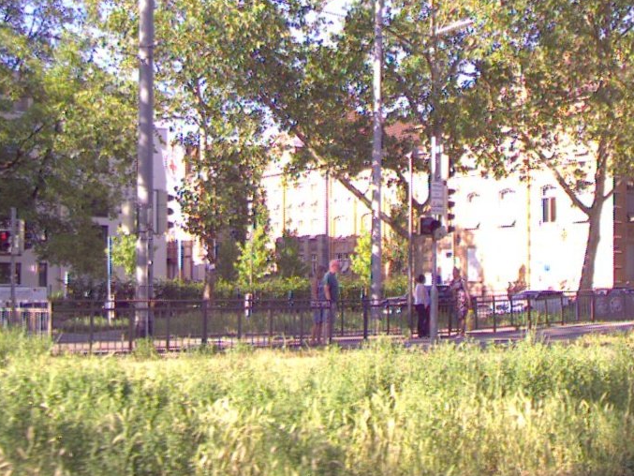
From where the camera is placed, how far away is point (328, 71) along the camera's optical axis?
119 ft

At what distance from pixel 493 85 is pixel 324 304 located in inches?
1188

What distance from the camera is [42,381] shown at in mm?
6341

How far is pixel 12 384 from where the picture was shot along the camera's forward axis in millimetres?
5369

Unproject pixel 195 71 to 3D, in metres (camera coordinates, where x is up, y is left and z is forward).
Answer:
(5.24, 4.04, 30.33)

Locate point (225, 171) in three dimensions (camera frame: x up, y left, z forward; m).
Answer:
(2.09, 3.02, 29.90)

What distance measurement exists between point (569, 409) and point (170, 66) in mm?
23627

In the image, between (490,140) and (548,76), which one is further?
(548,76)

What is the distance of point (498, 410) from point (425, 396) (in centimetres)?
91

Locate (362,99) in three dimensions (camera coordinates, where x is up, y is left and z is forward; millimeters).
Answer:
(5647, -1897, 39541)

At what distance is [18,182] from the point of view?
170 feet

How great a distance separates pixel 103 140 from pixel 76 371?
78.2ft

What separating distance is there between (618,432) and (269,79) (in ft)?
86.2

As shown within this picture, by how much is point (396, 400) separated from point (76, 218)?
149 feet

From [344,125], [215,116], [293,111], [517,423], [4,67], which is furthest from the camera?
[4,67]

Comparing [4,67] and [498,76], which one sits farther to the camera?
[4,67]

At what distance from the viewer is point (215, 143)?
2970cm

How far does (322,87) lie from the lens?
114 ft

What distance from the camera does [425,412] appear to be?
20.2ft

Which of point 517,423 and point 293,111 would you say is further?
point 293,111

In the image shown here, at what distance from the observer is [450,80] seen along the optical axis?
36.7 meters

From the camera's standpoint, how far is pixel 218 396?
5.83m

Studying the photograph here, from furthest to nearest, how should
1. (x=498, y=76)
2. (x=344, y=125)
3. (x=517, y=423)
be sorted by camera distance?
(x=498, y=76) → (x=344, y=125) → (x=517, y=423)
